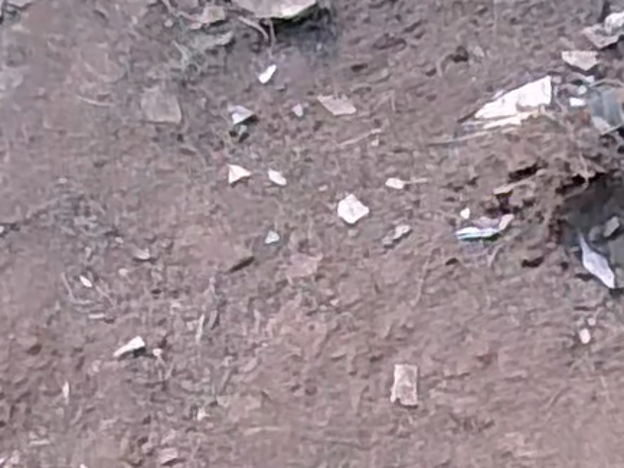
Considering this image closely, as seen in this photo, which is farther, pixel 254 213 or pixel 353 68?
pixel 353 68

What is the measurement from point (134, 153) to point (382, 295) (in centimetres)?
40.5

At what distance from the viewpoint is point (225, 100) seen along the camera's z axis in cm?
141.4

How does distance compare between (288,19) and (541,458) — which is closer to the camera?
(541,458)

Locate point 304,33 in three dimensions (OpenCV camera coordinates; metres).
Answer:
(-0.012, -0.324, 1.505)

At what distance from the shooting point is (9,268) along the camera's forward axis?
1.193 meters

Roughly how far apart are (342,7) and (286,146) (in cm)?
31.4

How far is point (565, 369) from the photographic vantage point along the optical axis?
111.0cm

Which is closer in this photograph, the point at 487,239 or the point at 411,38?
the point at 487,239

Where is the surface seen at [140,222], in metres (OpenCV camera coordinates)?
(-0.227, -0.015, 1.240)

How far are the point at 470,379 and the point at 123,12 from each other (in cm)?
77.5

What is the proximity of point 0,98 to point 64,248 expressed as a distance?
0.275 metres

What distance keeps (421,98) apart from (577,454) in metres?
0.604

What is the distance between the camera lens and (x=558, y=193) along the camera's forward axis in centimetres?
119.1

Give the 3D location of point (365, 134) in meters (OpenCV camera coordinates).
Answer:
(0.079, -0.148, 1.381)

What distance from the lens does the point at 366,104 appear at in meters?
1.430

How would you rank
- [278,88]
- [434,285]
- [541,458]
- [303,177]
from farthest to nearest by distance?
1. [278,88]
2. [303,177]
3. [434,285]
4. [541,458]

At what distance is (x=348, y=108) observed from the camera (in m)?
1.428

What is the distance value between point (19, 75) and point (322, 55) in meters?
0.466

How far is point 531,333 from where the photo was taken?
113.6cm

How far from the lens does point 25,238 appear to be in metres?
1.216

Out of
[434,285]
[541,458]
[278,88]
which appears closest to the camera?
[541,458]

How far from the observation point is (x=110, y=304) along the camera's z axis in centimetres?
117.0
